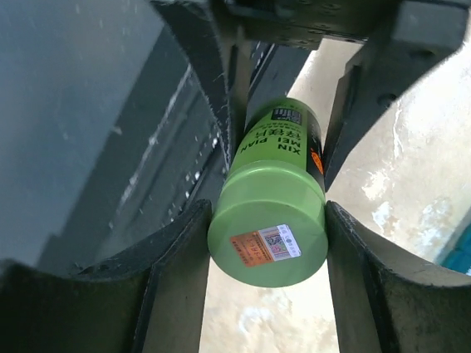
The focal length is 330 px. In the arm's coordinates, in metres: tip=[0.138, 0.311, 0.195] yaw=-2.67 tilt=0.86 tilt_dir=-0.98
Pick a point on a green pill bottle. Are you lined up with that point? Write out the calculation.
Green pill bottle: at (268, 242)
Where the gripper would land, going straight down: (269, 207)
Gap right in the image: about 0.003 m
Gap up in the image: about -0.011 m
Image right, in the arm's axes = (cos(yaw), sin(yaw)) = (cos(-2.67), sin(-2.67)) = (-0.891, -0.454)
Image up, in the arm's axes = (-sin(yaw), cos(yaw)) = (0.454, -0.891)
Move = gap right * image right + gap up * image up = 0.003 * (-0.891, -0.454) + (-0.011) * (0.454, -0.891) = (-0.008, 0.008) m
Goal = tip + move = (0.138, 0.311) + (-0.008, 0.008) = (0.130, 0.319) m
Length of the move = sqrt((-0.008)^2 + 0.008^2) = 0.011 m
Lined up (within 0.02 m)? 0.011 < 0.02, so yes
